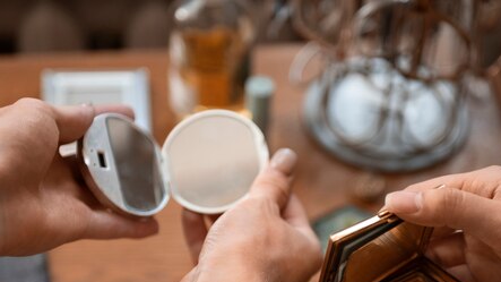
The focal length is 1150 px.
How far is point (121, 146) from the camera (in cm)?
64.9
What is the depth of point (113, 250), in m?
0.757
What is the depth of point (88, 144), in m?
0.635
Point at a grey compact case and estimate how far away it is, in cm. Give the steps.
Position in the image: (174, 167)
Opposite edges: (81, 167), (267, 157)
Size in pixels = sqrt((267 - 81)^2 + (167 - 157)^2) = 186 px
Real size: about 10.7 cm
Distance = focal length * real size / size in pixels = 1150 * 10.7 / 186 = 66.2 cm
